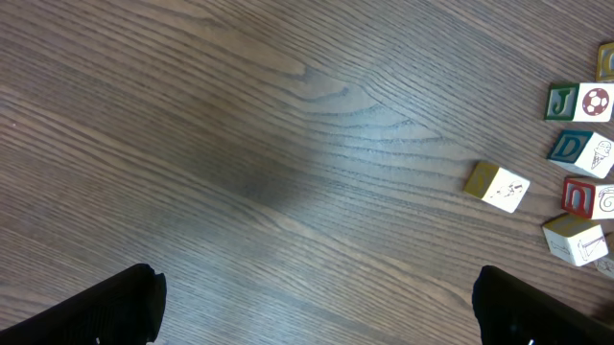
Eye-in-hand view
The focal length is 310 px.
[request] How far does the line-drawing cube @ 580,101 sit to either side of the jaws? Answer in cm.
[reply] Roughly 21.4 cm to the right for the line-drawing cube @ 580,101.
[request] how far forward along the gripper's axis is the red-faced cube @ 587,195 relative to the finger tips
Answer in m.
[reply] About 0.159 m, forward only.
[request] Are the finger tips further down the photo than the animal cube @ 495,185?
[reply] Yes.
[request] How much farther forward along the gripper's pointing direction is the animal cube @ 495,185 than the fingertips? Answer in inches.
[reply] About 5.9 in.
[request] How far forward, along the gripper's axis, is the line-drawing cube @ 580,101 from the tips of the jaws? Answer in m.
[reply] Something like 0.172 m.
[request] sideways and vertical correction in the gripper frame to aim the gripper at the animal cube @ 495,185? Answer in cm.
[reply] To line the gripper up with the animal cube @ 495,185 in its own frame, it should move 15.2 cm to the right and 4.7 cm down.
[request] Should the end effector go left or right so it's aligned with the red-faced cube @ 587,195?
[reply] The red-faced cube @ 587,195? right.
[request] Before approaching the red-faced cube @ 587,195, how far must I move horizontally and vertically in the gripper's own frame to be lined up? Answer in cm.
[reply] The in-plane displacement from the gripper axis to the red-faced cube @ 587,195 amounts to 24.0 cm to the right and 6.1 cm down.
